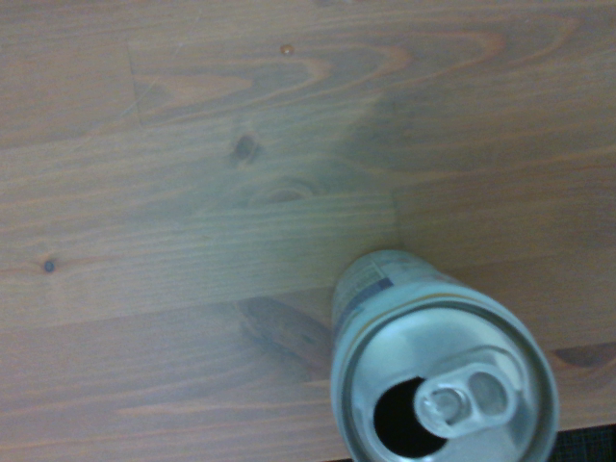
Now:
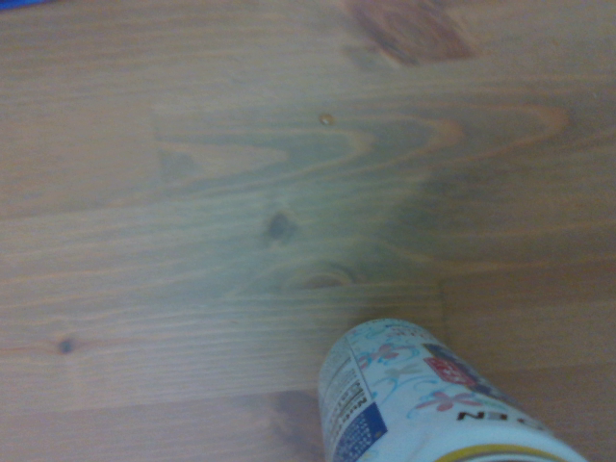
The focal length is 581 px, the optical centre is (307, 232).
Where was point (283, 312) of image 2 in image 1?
[251, 226]
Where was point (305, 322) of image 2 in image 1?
[272, 235]
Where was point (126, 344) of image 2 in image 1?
[107, 260]
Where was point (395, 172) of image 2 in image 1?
[349, 94]
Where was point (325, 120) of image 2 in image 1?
[285, 48]
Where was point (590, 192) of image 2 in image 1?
[525, 107]
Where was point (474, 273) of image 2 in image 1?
[423, 185]
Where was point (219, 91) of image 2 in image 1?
[187, 24]
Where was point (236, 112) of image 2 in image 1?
[202, 42]
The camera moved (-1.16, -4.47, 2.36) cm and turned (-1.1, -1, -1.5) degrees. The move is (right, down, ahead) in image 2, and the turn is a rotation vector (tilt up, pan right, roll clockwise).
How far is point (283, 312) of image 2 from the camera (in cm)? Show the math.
Same point in image 1: (251, 226)
Lens distortion: small
With the camera's turn undone = (251, 226) rotated by (1.1, 1, 1.5) degrees = (262, 214)
Disparity in y = 214 - 312 = -98 px
Pixels from centre = 214 - 232 = -18 px
Depth = (focal length * move down - pixels from centre * move ahead) / disparity = (581 * (-4.47) - (-18) * 2.36) / (-98) = (-2597.07 - (-42.48)) / (-98) = -2554.59 / (-98) = 26.1 cm
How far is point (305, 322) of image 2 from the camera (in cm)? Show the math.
Same point in image 1: (272, 235)
Lens distortion: small
With the camera's turn undone = (272, 235) rotated by (1.1, 1, 1.5) degrees = (282, 223)
Disparity in y = 223 - 322 = -99 px
Pixels from centre = 223 - 232 = -9 px
Depth = (focal length * move down - pixels from centre * move ahead) / disparity = (581 * (-4.47) - (-9) * 2.36) / (-99) = (-2597.07 - (-21.24)) / (-99) = -2575.83 / (-99) = 26.0 cm
